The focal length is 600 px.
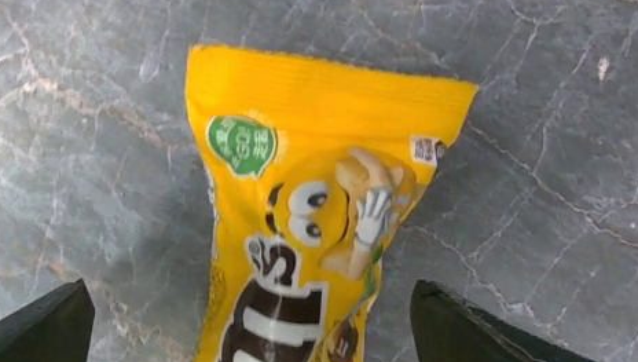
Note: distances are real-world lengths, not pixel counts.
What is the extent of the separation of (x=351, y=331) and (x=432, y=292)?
0.91 inches

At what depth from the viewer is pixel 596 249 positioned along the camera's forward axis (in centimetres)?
17.5

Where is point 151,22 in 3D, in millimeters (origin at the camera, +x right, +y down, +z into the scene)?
(-43, -40, 151)

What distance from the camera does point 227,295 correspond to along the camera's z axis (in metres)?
0.136

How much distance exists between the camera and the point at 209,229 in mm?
160

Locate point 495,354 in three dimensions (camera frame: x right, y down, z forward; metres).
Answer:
(0.029, 0.029, 0.100)

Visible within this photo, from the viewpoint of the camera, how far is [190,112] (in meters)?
0.131

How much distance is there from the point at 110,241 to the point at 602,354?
146 millimetres

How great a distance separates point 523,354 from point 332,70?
68 millimetres

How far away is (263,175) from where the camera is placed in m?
0.127

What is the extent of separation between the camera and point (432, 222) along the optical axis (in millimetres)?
168

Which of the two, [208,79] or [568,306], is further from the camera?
[568,306]

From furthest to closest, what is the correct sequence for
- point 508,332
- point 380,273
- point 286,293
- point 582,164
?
1. point 582,164
2. point 380,273
3. point 286,293
4. point 508,332

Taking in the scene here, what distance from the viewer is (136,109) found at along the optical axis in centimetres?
15.3

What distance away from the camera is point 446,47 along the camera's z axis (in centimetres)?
16.2

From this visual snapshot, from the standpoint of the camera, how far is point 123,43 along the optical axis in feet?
0.494

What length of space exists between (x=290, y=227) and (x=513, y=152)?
0.073 metres

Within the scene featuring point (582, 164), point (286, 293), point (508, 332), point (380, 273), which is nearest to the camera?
point (508, 332)

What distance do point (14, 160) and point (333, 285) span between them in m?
0.090

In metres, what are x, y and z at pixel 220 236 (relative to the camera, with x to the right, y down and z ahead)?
(-0.023, 0.013, 0.137)

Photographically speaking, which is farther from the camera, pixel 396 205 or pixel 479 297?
pixel 479 297
